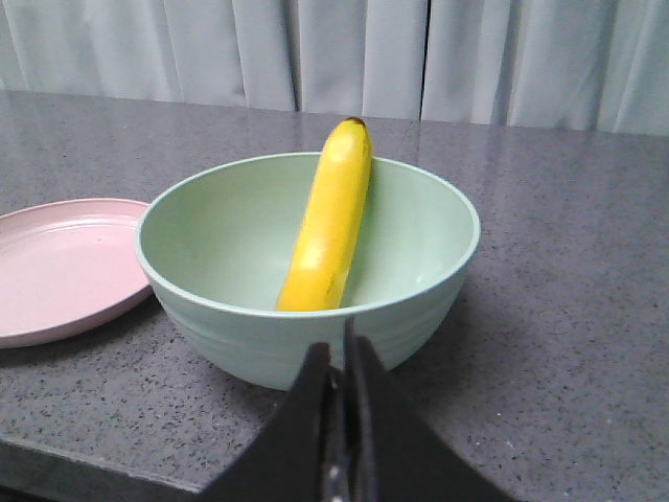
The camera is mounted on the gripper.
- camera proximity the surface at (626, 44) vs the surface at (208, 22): surface at (626, 44)
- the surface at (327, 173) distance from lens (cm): 35.6
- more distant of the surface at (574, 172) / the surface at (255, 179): surface at (574, 172)
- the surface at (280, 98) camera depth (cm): 83.1
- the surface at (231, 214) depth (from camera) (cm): 37.8
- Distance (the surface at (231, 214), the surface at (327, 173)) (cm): 7.9
